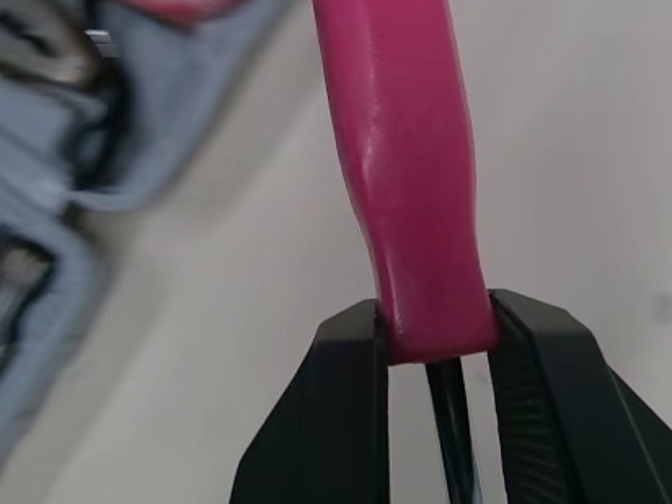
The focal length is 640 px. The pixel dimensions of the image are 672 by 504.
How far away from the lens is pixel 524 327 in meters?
0.081

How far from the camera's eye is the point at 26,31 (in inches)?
7.30

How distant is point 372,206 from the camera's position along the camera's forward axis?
0.090 m

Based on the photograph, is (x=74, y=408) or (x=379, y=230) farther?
(x=74, y=408)

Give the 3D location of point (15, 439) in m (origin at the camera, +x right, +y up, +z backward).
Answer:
(-0.097, -0.057, -0.196)

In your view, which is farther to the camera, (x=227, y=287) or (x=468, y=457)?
(x=227, y=287)

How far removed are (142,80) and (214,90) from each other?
2.3 centimetres

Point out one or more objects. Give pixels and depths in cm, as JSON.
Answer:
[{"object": "pink-handled screwdriver", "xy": [392, 108], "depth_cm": 9.1}]

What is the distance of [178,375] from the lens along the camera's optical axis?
19.1 cm

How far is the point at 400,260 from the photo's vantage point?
0.089 m

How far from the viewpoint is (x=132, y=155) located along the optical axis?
183mm

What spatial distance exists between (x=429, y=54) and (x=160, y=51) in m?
0.118

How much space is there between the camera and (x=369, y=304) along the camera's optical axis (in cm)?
9.8

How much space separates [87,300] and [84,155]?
4.1cm

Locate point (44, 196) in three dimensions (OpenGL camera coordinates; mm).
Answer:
(-81, 15, -180)

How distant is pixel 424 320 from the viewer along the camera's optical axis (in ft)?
0.290

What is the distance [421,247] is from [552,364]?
1.00 inches
